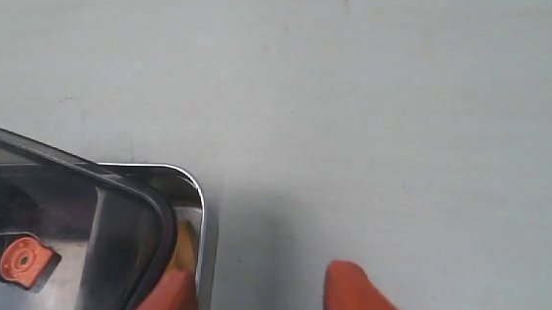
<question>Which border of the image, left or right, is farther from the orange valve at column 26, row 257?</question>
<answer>right</answer>
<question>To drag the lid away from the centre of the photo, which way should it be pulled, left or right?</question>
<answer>left</answer>
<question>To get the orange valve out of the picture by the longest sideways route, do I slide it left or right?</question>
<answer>right</answer>
